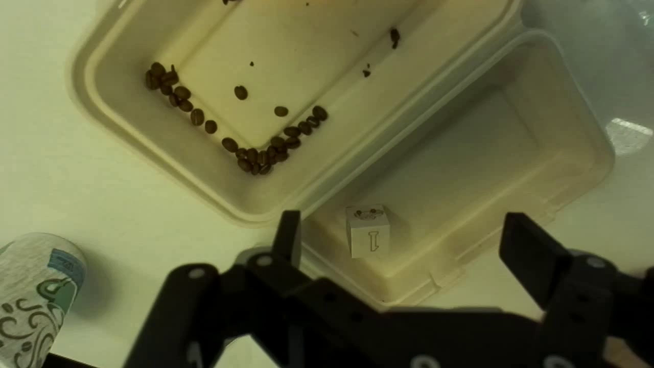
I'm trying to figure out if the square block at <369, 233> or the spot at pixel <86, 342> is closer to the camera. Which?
The square block at <369, 233>, it seems.

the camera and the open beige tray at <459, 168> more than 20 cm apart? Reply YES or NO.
YES

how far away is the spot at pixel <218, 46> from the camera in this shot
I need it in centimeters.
The camera is 24.6 cm from the spot at pixel <218, 46>.

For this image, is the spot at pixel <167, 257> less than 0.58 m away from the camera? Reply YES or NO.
YES

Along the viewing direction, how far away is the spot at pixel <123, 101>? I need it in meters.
Its depth is about 0.232 m.

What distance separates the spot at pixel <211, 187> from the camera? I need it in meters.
Approximately 0.254 m.

